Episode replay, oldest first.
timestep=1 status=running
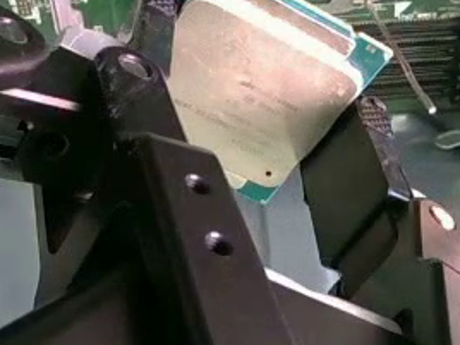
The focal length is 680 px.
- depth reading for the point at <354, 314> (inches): 3.7
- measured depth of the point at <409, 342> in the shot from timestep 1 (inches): 3.7
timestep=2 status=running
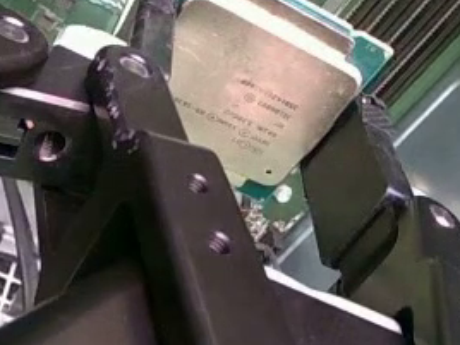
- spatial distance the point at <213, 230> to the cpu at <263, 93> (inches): 2.9
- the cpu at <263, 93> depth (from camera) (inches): 5.9
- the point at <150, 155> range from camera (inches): 3.5
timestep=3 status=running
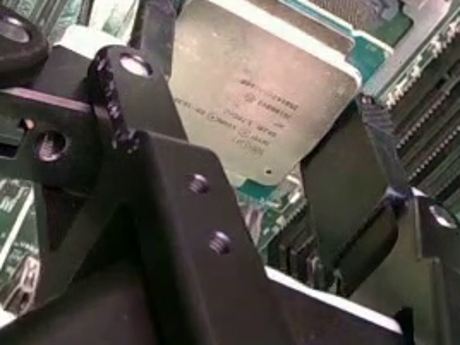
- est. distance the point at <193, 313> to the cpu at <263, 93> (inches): 3.3
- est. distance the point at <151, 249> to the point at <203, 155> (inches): 0.8
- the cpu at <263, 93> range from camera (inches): 5.8
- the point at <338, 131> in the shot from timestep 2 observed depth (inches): 6.0
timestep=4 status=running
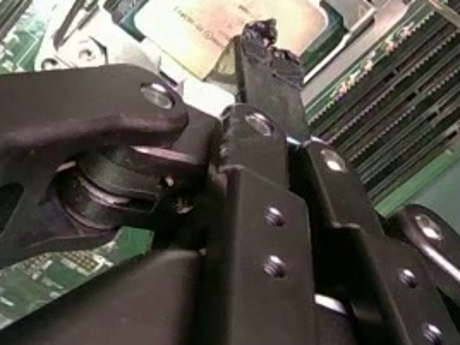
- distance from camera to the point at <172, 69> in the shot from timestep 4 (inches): 7.6
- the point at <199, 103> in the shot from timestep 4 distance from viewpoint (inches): 7.8
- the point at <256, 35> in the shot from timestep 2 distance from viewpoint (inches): 5.6
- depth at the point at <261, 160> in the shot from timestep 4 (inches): 4.6
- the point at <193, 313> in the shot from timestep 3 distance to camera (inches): 2.7
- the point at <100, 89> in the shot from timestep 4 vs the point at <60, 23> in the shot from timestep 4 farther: point at <60, 23> in the shot from timestep 4
